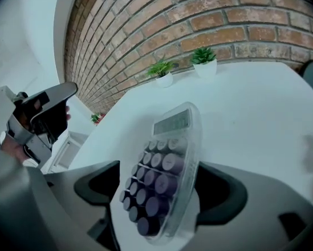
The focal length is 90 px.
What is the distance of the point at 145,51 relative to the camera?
294 millimetres

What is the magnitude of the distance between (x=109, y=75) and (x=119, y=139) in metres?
0.527

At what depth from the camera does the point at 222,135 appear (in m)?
0.114

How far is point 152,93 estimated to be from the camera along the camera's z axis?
0.319m

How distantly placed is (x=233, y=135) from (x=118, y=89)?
0.707 metres

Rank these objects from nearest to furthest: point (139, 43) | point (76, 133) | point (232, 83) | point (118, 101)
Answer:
point (232, 83)
point (139, 43)
point (118, 101)
point (76, 133)

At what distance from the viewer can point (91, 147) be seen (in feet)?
0.983

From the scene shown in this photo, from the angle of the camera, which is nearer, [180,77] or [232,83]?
[232,83]

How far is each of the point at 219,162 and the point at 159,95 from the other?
247 mm

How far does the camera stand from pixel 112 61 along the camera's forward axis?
39.8 cm

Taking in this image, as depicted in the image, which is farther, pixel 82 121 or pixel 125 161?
pixel 82 121

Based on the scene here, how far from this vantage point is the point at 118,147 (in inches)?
8.66

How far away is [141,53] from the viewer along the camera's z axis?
30.9 centimetres

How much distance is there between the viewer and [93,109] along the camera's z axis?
1.411 meters

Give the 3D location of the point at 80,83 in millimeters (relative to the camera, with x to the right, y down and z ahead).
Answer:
(-963, -518, 793)

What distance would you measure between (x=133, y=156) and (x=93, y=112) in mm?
1909

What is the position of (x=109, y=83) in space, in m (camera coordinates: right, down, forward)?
(-0.363, -0.325, 0.572)

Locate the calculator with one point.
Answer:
(165, 175)
